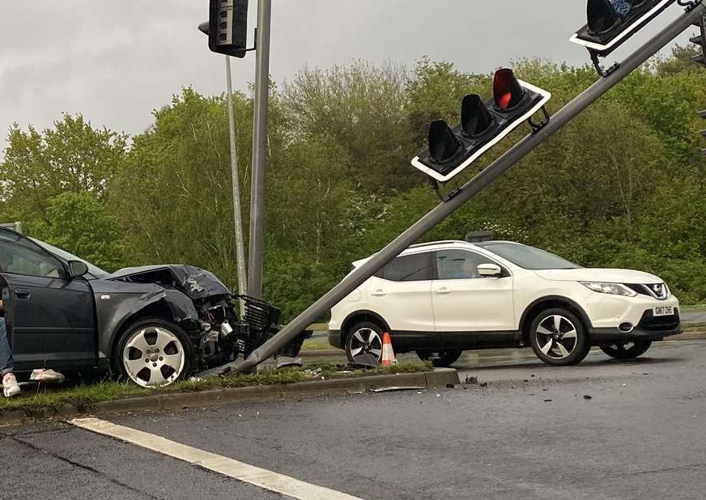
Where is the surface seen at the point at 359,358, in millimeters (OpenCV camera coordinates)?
(77, 1303, 15069)

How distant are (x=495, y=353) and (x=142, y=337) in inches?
400

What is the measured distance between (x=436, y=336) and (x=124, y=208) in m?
42.7

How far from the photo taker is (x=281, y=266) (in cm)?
4945

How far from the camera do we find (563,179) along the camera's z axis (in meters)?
50.8

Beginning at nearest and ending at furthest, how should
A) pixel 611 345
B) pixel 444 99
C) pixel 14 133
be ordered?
pixel 611 345, pixel 444 99, pixel 14 133

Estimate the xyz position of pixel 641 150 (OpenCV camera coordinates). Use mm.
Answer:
(11633, -4031, 51204)

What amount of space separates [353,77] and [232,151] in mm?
25728

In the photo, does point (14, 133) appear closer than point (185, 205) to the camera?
No

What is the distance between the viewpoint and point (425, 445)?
831 cm

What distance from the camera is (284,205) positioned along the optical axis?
175 feet

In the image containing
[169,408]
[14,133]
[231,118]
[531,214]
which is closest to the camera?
[169,408]

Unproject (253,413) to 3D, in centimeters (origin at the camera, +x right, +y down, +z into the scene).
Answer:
(-82, 134, 1018)

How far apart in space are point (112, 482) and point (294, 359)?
5.97m

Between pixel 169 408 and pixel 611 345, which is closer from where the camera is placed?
pixel 169 408

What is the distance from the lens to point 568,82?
215ft

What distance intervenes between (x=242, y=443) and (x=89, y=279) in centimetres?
352

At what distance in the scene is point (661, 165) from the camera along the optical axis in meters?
52.3

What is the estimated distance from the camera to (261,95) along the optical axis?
38.8 feet

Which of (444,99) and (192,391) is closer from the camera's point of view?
(192,391)

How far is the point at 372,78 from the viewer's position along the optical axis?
65.2 m

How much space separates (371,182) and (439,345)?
4622 cm

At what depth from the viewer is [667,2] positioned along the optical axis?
11.2m
